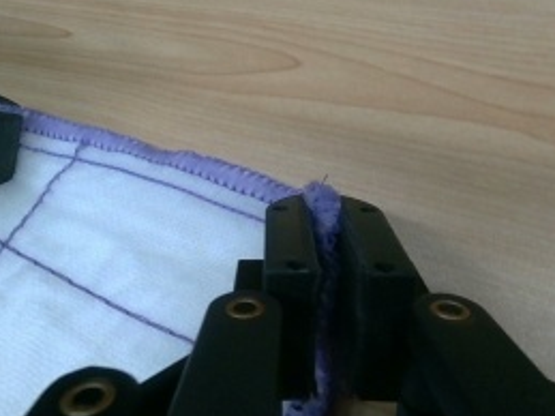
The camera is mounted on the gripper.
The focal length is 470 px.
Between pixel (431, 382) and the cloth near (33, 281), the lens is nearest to pixel (431, 382).
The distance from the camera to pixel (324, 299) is 8.9 centimetres.
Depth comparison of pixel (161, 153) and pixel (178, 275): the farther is pixel (161, 153).
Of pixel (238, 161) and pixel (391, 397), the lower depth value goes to pixel (391, 397).
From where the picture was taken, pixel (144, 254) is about 12.0 centimetres away.
